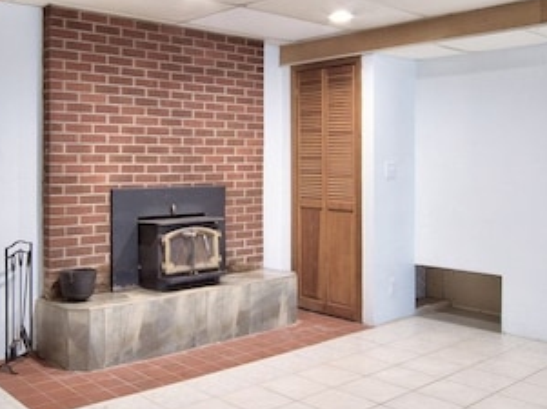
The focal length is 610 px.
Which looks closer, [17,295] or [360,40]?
[17,295]

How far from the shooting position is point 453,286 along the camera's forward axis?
21.2 feet

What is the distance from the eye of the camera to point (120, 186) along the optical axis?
4.64m

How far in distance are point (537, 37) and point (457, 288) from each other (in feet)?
8.63

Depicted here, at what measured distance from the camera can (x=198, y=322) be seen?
15.4ft

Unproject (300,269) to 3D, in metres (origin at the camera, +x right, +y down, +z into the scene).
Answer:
(0.24, 0.62, 6.07)

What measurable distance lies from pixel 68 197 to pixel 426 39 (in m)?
2.95

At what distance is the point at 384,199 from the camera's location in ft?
18.4

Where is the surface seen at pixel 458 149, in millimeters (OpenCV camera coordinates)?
(1610, -496, 5680)

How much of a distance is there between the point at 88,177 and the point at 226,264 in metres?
1.60

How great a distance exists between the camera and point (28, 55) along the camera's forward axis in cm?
418

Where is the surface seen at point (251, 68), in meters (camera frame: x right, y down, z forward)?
(-0.21, -1.27, 5.65)

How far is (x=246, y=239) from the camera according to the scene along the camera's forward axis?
18.7 feet

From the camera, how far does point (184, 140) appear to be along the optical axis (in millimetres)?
5112

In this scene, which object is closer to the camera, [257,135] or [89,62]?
[89,62]

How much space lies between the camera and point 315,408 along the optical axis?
3671 mm

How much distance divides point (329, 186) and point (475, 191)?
4.03ft

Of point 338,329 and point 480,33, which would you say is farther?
point 338,329

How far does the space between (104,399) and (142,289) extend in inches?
45.2

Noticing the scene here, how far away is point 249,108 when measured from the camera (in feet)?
18.7

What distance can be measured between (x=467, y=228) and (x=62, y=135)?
356 cm
